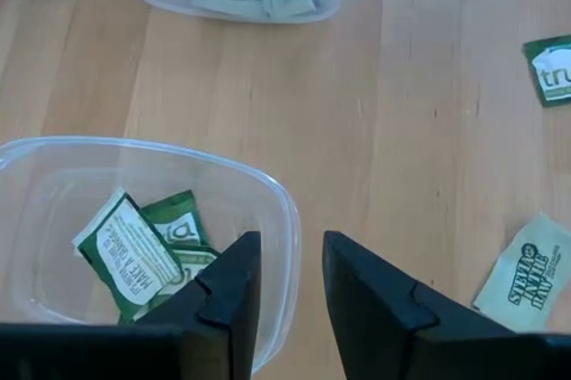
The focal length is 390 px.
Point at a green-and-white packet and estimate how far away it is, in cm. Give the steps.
Position in the image: (541, 259)
Opposite edges: (501, 256), (559, 292)
Span in the image = sqrt((559 - 501)^2 + (292 - 256)^2) = 68 px
Actual span ≈ 3.4 cm
Distance from the camera = focal length * actual span / span in the image = 390 * 3.4 / 68 = 19.5 cm
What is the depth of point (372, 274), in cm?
7.7
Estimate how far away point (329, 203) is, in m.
0.209
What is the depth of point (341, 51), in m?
0.227
